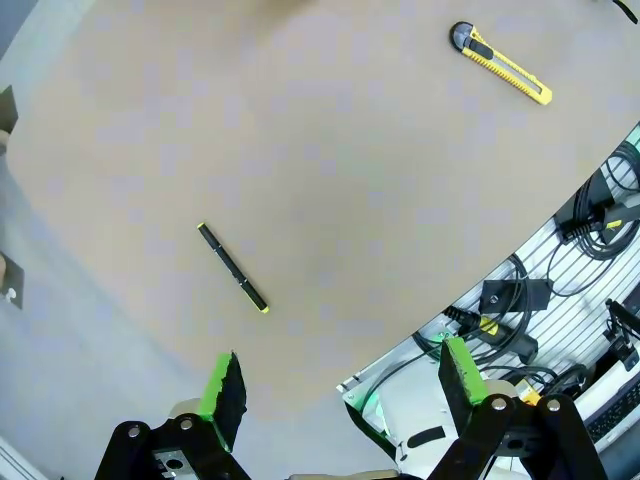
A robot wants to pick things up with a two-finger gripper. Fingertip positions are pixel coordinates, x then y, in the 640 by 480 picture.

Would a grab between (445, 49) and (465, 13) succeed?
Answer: No

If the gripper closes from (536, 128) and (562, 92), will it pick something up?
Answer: No

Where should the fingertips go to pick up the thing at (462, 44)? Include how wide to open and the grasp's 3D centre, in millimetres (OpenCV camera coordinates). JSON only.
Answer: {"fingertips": [[481, 79], [504, 43]], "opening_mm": 58, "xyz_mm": [198, -205, 340]}

